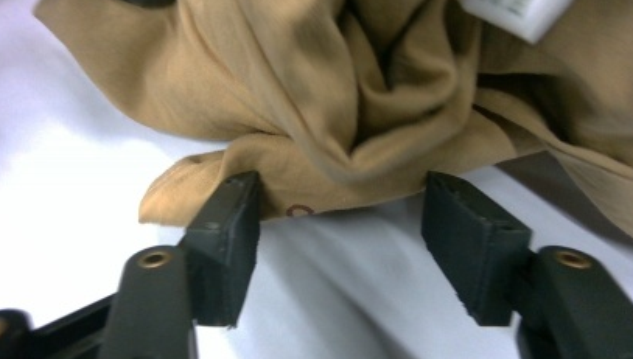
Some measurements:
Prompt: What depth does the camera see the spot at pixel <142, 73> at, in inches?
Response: ~5.3 in.

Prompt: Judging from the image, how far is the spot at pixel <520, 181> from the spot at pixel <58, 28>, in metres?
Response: ~0.191 m.

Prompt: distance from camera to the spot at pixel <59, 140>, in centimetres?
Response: ~16.4 cm.

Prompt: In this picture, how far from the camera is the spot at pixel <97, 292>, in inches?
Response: ~5.2 in.

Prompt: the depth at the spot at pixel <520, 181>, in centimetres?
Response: ~14.2 cm.

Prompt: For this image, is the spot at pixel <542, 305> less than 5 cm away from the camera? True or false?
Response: False.

